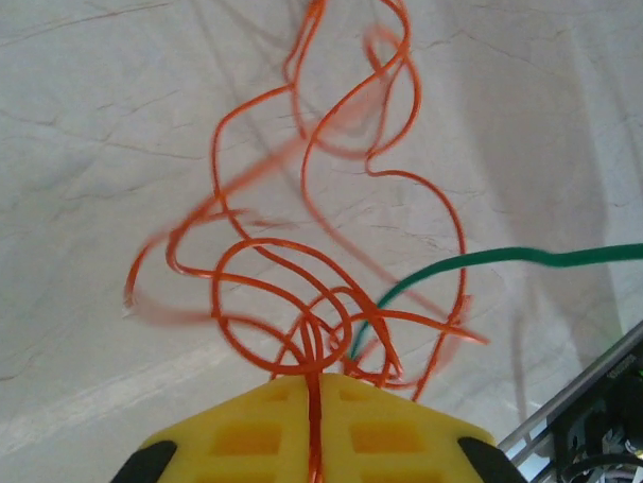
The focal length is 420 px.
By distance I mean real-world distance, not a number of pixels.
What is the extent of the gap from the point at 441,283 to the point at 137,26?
0.586 feet

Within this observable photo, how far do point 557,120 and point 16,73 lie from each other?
11.42 inches

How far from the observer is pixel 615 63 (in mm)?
312

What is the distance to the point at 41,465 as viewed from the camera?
0.13 meters

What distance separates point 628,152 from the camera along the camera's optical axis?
13.22 inches

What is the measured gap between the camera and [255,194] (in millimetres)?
159

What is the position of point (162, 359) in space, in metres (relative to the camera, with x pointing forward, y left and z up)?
(0.144, 0.055, -0.041)

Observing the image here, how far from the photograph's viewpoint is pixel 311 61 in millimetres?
167

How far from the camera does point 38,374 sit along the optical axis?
4.87 inches

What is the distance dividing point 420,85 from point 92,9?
0.14 meters

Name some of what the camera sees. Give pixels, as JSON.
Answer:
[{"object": "green cable", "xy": [487, 256]}, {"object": "orange cable", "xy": [317, 290]}]

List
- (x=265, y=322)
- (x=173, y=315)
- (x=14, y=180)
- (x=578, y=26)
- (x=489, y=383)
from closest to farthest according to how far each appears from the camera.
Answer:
(x=14, y=180)
(x=173, y=315)
(x=265, y=322)
(x=489, y=383)
(x=578, y=26)

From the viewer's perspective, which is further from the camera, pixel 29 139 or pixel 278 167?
pixel 278 167

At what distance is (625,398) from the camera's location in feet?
1.09

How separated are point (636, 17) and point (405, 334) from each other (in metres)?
0.32

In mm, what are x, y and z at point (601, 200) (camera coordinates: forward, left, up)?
(316, -210, 31)

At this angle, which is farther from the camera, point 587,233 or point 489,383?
point 587,233

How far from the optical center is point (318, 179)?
6.85 inches
